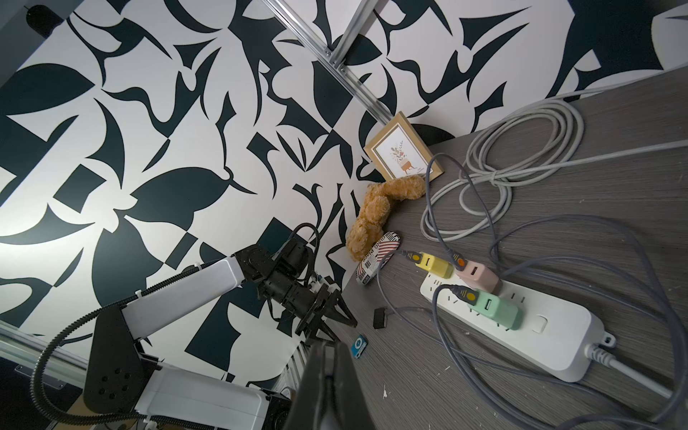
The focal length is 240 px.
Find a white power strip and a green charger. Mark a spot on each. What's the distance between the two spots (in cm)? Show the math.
White power strip: at (560, 327), depth ≈ 26.3 cm
Green charger: at (483, 302), depth ≈ 29.6 cm
Difference across the image ≈ 6.5 cm
Depth difference = 29.6 - 26.3 = 3.3 cm
Straight-line distance = √(difference across the image² + depth difference²) = √(6.5² + 3.3²) = 7.3 cm
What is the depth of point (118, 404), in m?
0.33
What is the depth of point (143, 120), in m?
0.61
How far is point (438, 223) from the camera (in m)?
0.55
